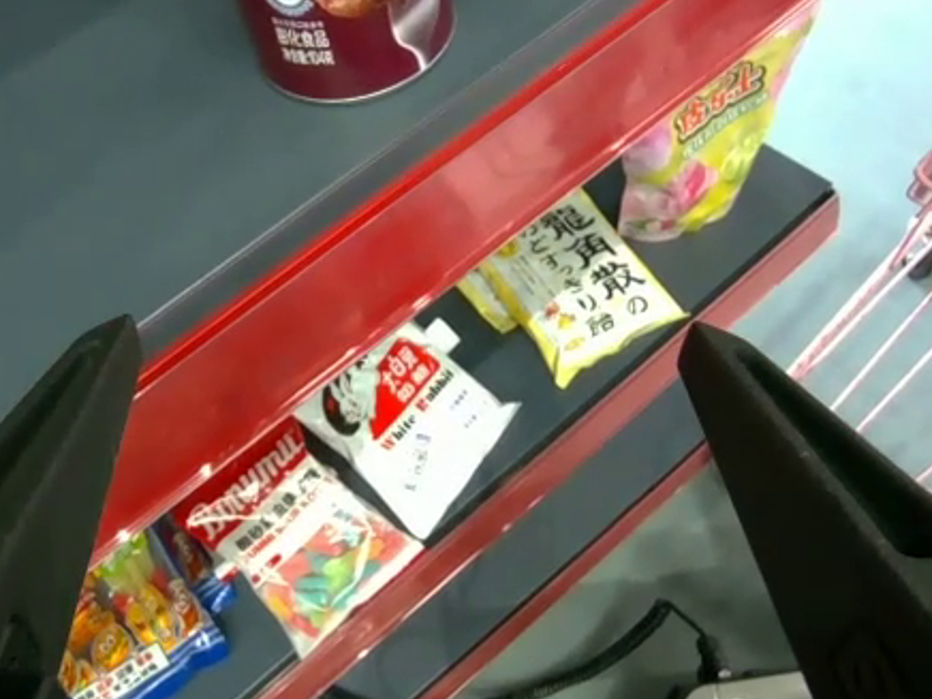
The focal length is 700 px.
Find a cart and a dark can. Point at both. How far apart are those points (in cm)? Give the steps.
Cart: at (930, 330), depth ≈ 104.1 cm
Dark can: at (351, 35), depth ≈ 18.7 cm
Difference in the image plane ≈ 85.0 cm
Depth difference = 104.1 - 18.7 = 85.4 cm
Distance = √(difference in the image plane² + depth difference²) = √(85.0² + 85.4²) = 120.5 cm
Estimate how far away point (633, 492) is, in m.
0.954
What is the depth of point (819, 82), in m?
1.244
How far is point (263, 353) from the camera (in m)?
0.208
